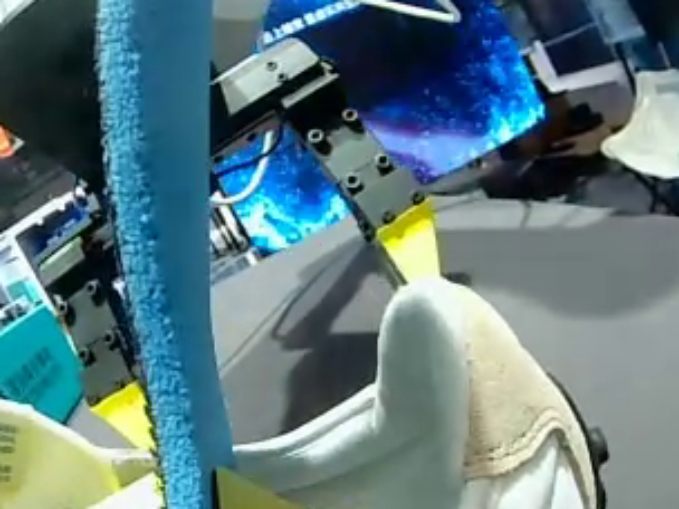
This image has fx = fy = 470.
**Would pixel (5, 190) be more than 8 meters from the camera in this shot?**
No.

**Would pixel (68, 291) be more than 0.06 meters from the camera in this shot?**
Yes.

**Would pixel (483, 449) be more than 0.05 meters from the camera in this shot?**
Yes.

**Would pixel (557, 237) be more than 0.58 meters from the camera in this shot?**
No.

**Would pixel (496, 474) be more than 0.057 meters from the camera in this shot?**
Yes.

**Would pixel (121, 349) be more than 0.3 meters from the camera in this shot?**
No.

